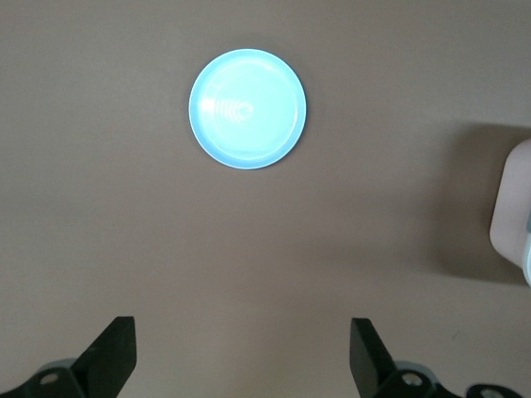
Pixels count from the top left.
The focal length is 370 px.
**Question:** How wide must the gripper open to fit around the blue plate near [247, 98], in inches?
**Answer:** 7

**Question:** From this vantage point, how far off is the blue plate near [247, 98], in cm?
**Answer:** 58

